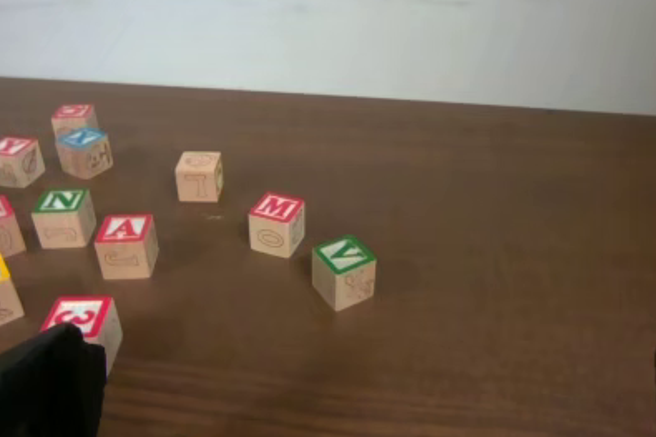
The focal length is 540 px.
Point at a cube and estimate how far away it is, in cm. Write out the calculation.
Location: (125, 243)
Edges: (126, 215), (126, 278)
Apparent size = 278 − 215 = 63 px
Physical size ≈ 4.1 cm
Distance from the camera = focal length × physical size / apparent size = 540 × 4.1 / 63 = 35.1 cm
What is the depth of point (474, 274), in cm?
37.2
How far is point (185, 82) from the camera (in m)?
0.64
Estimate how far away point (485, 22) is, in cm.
59.2
